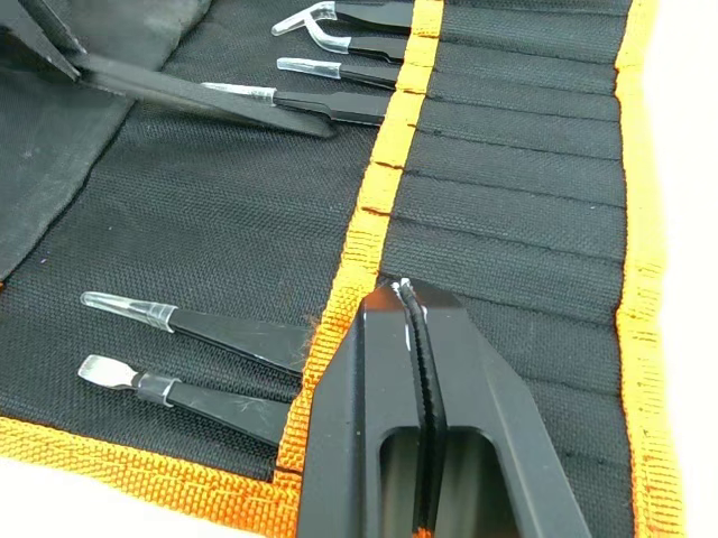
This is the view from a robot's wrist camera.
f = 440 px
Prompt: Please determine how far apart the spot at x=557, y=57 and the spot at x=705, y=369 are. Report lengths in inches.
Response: 4.1 in.

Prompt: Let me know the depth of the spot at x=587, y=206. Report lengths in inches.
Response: 4.5 in.

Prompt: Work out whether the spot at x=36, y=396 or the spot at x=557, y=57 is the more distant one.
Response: The spot at x=557, y=57.

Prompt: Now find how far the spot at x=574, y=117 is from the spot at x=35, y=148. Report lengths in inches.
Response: 6.5 in.

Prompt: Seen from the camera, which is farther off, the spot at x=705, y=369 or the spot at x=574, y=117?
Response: The spot at x=574, y=117.

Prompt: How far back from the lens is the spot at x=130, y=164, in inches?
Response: 5.2 in.

